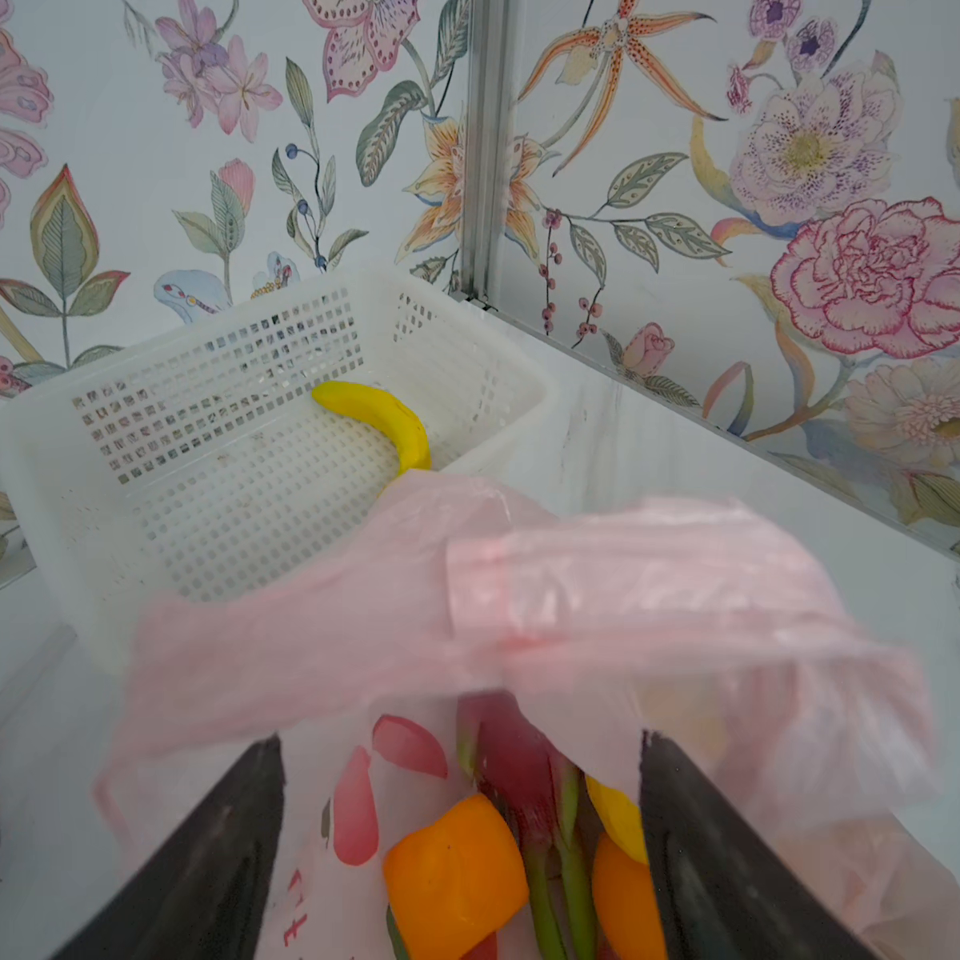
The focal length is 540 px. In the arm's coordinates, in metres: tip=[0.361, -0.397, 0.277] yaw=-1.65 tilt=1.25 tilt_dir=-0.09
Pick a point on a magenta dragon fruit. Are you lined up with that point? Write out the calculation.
Magenta dragon fruit: pixel (514, 766)
Going straight down, the gripper lands at: (445, 931)
Offset right in the picture: about 0.035 m
Offset up in the picture: about 0.065 m
Picture right, in the arm's axes = (cos(yaw), sin(yaw)) = (cos(-1.65), sin(-1.65)) = (-0.079, -0.997)
Picture up, in the arm's axes = (-sin(yaw), cos(yaw)) = (0.997, -0.079)
Move = offset right * picture right + offset up * picture up = 0.035 * (-0.079, -0.997) + 0.065 * (0.997, -0.079) = (0.062, -0.040) m
Goal = tip + move = (0.361, -0.397) + (0.062, -0.040) = (0.423, -0.437) m
Distance to move = sqrt(0.062^2 + (-0.040)^2) = 0.074 m
Lined up (within 0.02 m)? 0.074 >= 0.02, so no
